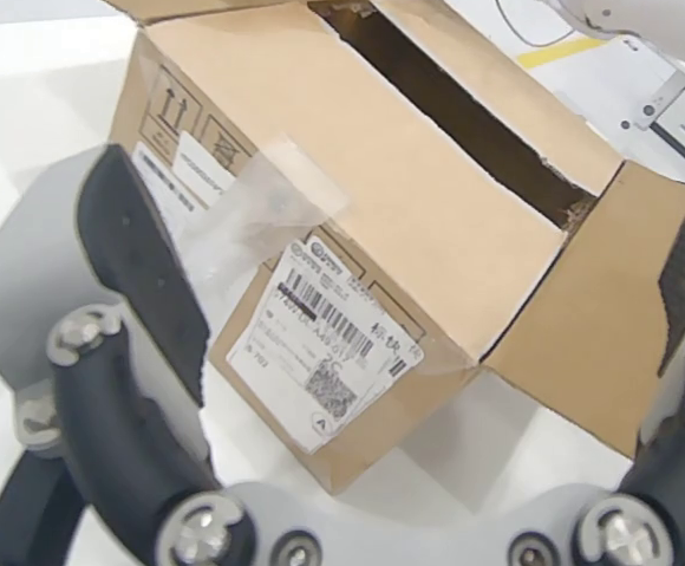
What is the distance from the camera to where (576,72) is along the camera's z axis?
2.864 metres

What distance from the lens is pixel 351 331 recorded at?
277 millimetres

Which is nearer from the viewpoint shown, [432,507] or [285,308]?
[285,308]

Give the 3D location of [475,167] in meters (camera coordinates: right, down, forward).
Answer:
(0.075, -0.064, 0.308)

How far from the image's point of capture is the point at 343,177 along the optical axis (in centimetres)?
27.0

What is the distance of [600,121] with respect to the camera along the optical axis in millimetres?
2578

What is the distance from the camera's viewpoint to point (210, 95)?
0.877 feet

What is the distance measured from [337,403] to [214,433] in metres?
0.083

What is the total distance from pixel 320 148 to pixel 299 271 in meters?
0.060

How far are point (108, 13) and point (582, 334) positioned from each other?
164.7 centimetres

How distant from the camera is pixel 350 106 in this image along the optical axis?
0.995 ft

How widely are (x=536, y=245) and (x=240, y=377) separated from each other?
0.613ft

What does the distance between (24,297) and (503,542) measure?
73mm

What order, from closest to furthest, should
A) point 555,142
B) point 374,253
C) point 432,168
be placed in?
point 374,253 → point 432,168 → point 555,142

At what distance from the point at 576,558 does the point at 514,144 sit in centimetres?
37.5

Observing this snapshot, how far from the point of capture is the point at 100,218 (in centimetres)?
9.5

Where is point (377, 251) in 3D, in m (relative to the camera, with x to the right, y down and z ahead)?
(0.016, -0.014, 0.253)

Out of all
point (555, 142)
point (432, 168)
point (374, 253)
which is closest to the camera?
point (374, 253)

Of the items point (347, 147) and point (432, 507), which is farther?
point (432, 507)

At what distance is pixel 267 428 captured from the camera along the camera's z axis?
0.360m

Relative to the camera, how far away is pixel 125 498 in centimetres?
7.4

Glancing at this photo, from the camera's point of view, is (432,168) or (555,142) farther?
(555,142)

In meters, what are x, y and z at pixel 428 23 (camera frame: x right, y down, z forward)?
(0.067, -0.206, 0.419)
